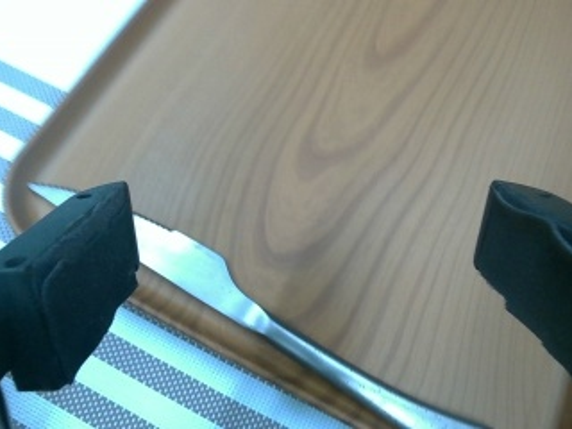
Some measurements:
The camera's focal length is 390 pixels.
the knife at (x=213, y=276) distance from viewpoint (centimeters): 17.4
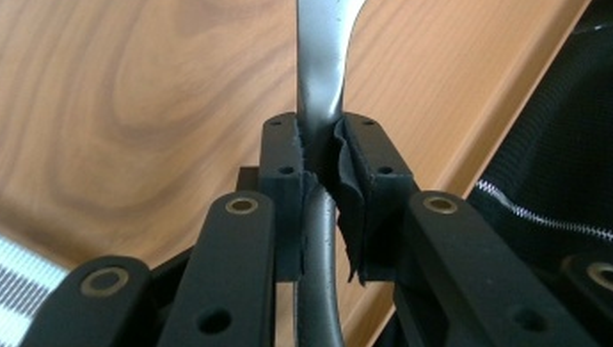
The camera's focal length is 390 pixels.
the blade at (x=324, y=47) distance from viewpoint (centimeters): 9.3
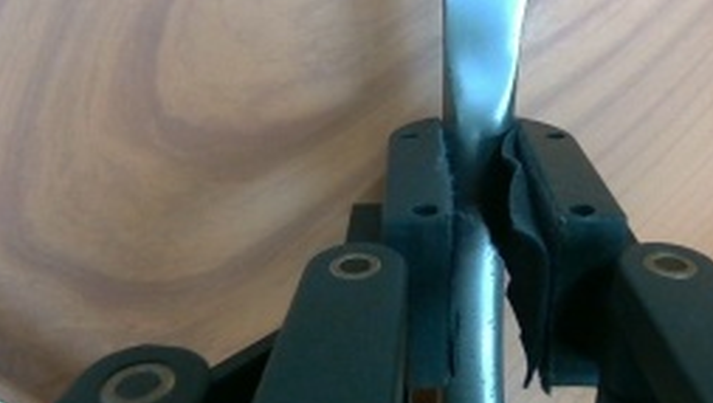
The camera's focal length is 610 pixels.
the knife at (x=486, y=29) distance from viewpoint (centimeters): 9.4
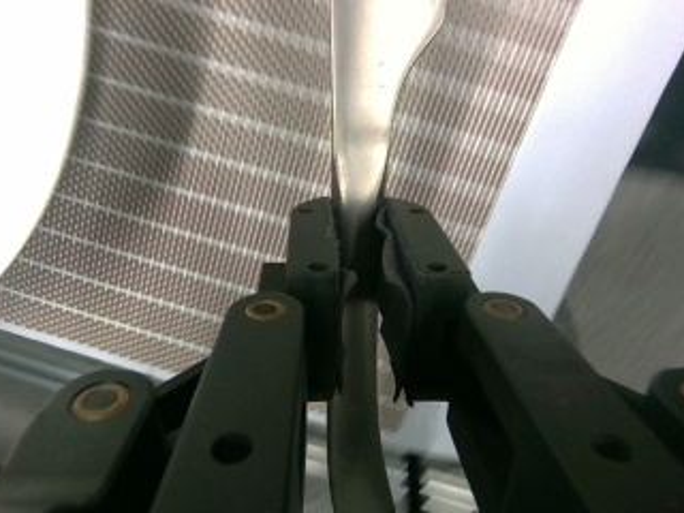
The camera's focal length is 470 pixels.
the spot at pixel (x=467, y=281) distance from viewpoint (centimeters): 8.1
